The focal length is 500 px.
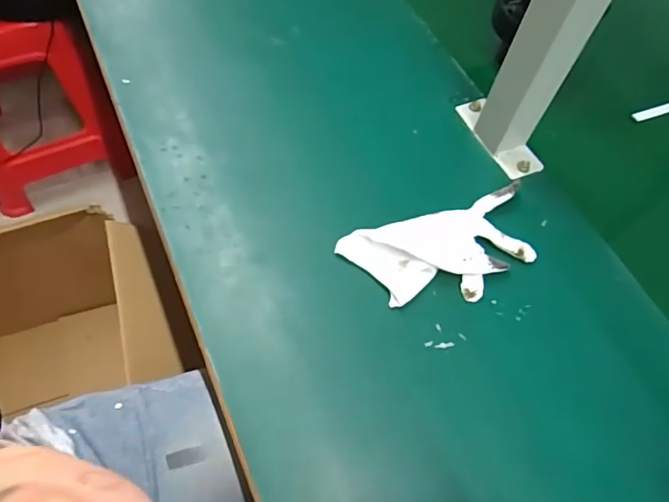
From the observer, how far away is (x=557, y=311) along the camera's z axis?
15.82 inches

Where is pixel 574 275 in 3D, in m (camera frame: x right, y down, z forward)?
(0.203, 0.020, 0.421)

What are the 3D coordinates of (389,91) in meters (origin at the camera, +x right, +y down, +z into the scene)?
(0.056, -0.162, 0.508)

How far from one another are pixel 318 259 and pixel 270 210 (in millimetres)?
64

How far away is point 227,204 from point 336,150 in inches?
4.48

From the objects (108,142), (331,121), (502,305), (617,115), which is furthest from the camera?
(108,142)

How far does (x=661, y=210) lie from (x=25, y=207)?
1.357 metres

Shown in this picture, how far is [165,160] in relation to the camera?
455 mm

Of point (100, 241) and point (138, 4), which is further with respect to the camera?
point (100, 241)

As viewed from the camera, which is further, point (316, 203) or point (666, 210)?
point (666, 210)

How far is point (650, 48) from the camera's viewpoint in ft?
2.343

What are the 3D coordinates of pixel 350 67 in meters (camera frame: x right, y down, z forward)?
(0.017, -0.193, 0.524)

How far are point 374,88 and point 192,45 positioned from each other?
20.0 cm

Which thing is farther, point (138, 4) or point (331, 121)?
point (138, 4)

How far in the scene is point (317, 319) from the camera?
15.22 inches

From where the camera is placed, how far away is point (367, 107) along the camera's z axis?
494 mm

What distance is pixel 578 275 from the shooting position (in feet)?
1.382

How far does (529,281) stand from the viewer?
1.355ft

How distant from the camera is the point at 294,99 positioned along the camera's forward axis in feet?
1.640

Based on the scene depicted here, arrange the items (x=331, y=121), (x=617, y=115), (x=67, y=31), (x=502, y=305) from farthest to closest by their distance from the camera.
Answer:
(x=67, y=31) → (x=617, y=115) → (x=331, y=121) → (x=502, y=305)

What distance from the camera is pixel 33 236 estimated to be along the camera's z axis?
0.946 m

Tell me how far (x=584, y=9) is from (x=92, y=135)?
114.0 cm

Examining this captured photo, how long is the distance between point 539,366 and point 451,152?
209 mm
